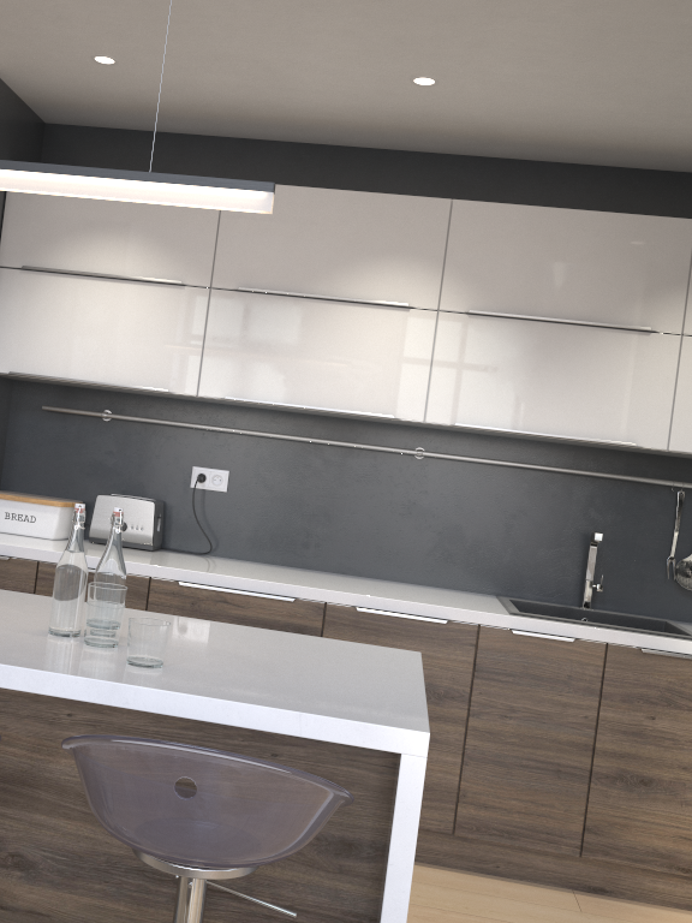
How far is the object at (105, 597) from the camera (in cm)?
205.1
